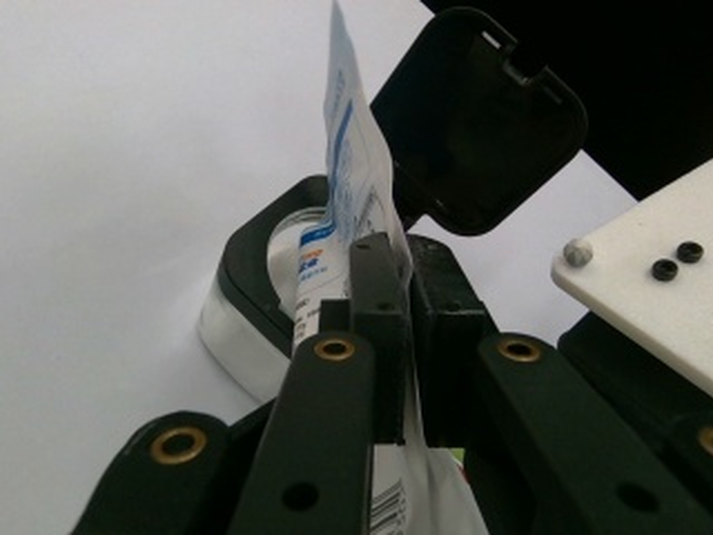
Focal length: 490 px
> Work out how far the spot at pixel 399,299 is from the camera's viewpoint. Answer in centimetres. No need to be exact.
9 centimetres
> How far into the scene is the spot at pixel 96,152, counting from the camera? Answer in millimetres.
262 millimetres
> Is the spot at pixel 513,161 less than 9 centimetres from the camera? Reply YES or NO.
NO
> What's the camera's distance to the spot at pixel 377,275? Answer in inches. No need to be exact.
4 inches
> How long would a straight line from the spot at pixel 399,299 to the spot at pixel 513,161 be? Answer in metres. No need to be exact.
0.12 metres
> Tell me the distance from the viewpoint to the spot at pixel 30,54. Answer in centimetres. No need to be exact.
27 centimetres
